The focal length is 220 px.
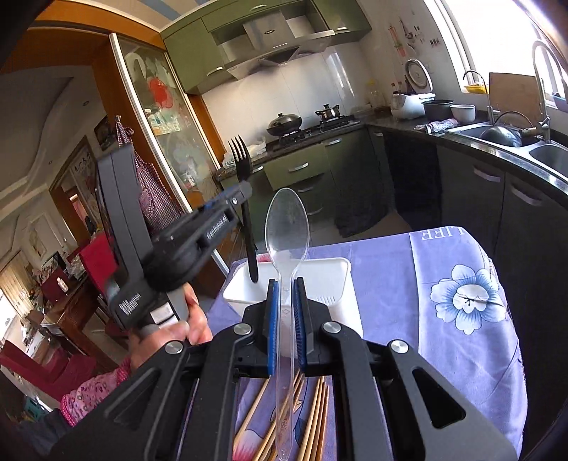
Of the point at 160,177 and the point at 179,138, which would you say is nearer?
the point at 160,177

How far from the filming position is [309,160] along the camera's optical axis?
1.517m

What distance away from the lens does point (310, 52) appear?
152.0 cm

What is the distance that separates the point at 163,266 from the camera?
0.114 metres

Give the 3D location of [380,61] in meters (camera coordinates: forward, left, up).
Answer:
(1.367, -0.895, 1.574)

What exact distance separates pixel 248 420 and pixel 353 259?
14.02 inches

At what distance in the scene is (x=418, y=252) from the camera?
1.211 feet

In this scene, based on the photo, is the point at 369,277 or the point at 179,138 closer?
the point at 369,277

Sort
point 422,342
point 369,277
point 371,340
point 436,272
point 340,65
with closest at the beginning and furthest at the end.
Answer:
point 422,342 < point 371,340 < point 436,272 < point 369,277 < point 340,65

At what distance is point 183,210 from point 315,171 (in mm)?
964

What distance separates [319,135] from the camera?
5.017 feet

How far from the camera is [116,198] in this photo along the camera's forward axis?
0.333 feet

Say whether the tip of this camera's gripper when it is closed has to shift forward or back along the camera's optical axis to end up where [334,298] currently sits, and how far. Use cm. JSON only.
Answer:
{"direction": "forward", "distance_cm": 5.0}

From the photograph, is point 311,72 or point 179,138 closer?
point 179,138

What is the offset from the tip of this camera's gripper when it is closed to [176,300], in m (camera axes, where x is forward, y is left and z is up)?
(0.019, 0.082, -0.015)

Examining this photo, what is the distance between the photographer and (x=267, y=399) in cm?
24.9

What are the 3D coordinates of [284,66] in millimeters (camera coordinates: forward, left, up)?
(1660, -19, 1616)

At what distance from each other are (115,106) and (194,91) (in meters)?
0.866

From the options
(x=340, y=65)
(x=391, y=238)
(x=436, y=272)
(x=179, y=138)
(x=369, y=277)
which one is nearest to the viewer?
(x=436, y=272)

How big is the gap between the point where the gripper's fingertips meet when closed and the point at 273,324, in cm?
4.4

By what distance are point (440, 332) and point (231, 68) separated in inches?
74.49

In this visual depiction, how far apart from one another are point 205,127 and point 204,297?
1.521m

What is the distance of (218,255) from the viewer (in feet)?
4.479

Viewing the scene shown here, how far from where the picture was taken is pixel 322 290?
0.197 m

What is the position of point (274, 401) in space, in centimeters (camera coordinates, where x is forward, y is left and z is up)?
(24.4, 1.1, -23.8)

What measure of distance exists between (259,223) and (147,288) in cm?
178.5

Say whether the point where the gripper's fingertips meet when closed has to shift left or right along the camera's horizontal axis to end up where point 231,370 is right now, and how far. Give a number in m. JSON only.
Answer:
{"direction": "left", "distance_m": 0.017}
